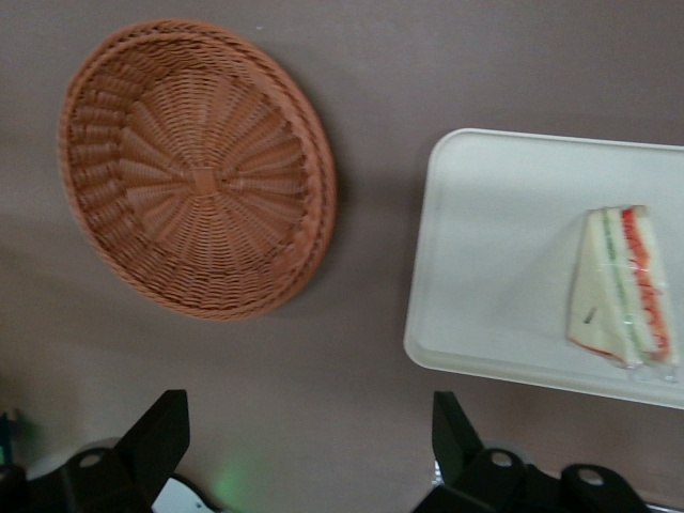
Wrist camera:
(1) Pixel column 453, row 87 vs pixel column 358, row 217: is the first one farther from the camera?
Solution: No
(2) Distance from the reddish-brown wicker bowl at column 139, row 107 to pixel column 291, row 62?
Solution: 16.9 centimeters
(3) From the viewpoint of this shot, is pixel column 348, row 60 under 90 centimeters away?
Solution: Yes
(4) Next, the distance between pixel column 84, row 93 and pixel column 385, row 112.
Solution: 28.9 centimeters
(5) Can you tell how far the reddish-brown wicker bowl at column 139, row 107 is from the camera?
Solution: 43.1 centimeters
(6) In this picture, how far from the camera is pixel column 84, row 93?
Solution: 39.6 centimeters
